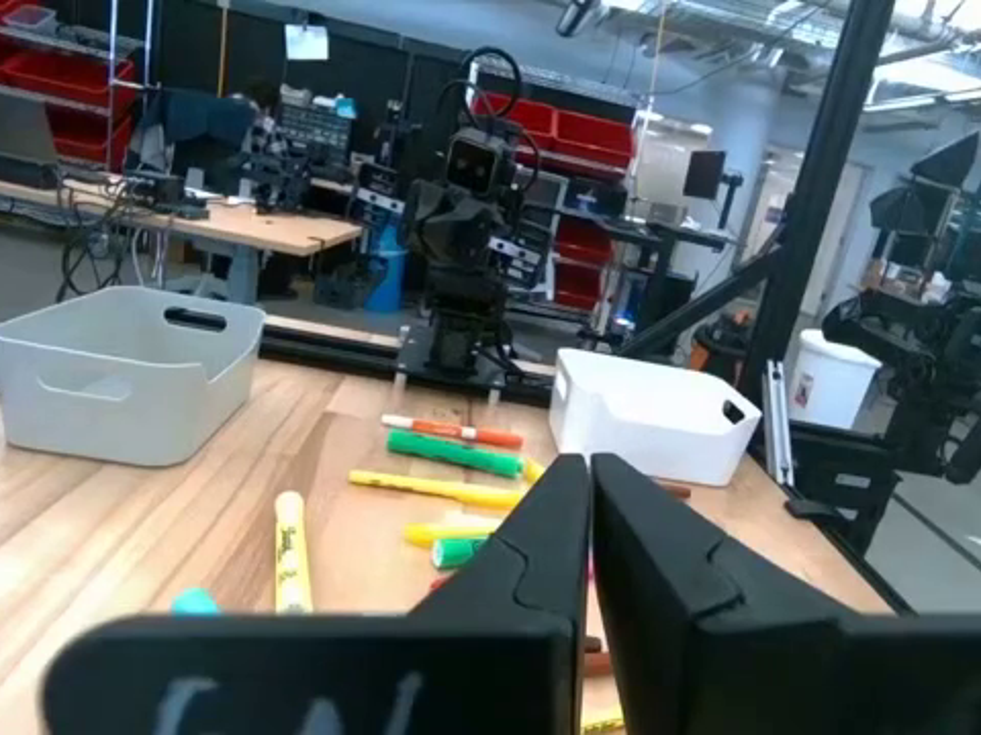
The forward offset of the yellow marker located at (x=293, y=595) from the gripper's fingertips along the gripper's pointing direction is 20 centimeters.
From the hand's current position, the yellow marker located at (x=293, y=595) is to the left.
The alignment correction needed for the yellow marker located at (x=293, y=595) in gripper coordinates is 14 centimeters left and 18 centimeters down.
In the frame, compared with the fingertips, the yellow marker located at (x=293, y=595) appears lower.
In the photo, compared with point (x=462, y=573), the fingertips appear higher.
